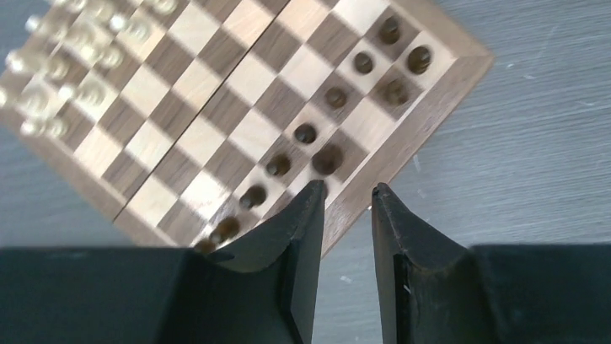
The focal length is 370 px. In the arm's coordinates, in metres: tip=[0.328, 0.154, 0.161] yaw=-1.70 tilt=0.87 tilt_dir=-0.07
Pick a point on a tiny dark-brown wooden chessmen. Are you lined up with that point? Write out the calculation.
Tiny dark-brown wooden chessmen: pixel (327, 160)
Spot straight below the gripper: (361, 168)
Offset right in the picture ≈ -0.025 m
Offset up in the picture ≈ 0.006 m
Picture right, in the arm's axes = (cos(yaw), sin(yaw)) = (cos(-1.70), sin(-1.70)) = (-0.129, -0.992)
Picture up, in the arm's axes = (-sin(yaw), cos(yaw)) = (0.992, -0.129)
Move = offset right × picture right + offset up × picture up = -0.025 × (-0.129, -0.992) + 0.006 × (0.992, -0.129) = (0.009, 0.024) m
Goal = tip + move = (0.328, 0.154) + (0.009, 0.024) = (0.337, 0.178) m
Distance to move = √(0.009² + 0.024²) = 0.026 m
Lined up (within 0.02 m)? 0.026 ≥ 0.02, so no
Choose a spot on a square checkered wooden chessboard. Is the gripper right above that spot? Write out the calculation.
Square checkered wooden chessboard: pixel (252, 74)
Spot straight below the gripper: (361, 168)
Offset right in the picture ≈ -0.081 m
Offset up in the picture ≈ 0.070 m
Picture right, in the arm's axes = (cos(yaw), sin(yaw)) = (cos(-1.70), sin(-1.70)) = (-0.129, -0.992)
Picture up, in the arm's axes = (-sin(yaw), cos(yaw)) = (0.992, -0.129)
Move = offset right × picture right + offset up × picture up = -0.081 × (-0.129, -0.992) + 0.070 × (0.992, -0.129) = (0.080, 0.071) m
Goal = tip + move = (0.328, 0.154) + (0.080, 0.071) = (0.408, 0.225) m
Distance to move = √(0.080² + 0.071²) = 0.107 m
Lined up (within 0.02 m)? 0.107 ≥ 0.02, so no
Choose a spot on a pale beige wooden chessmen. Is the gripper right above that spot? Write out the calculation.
Pale beige wooden chessmen: pixel (93, 49)
Spot straight below the gripper: (361, 168)
Offset right in the picture ≈ -0.207 m
Offset up in the picture ≈ 0.092 m
Picture right, in the arm's axes = (cos(yaw), sin(yaw)) = (cos(-1.70), sin(-1.70)) = (-0.129, -0.992)
Picture up, in the arm's axes = (-sin(yaw), cos(yaw)) = (0.992, -0.129)
Move = offset right × picture right + offset up × picture up = -0.207 × (-0.129, -0.992) + 0.092 × (0.992, -0.129) = (0.118, 0.193) m
Goal = tip + move = (0.328, 0.154) + (0.118, 0.193) = (0.446, 0.347) m
Distance to move = √(0.118² + 0.193²) = 0.226 m
Lined up (within 0.02 m)? 0.226 ≥ 0.02, so no
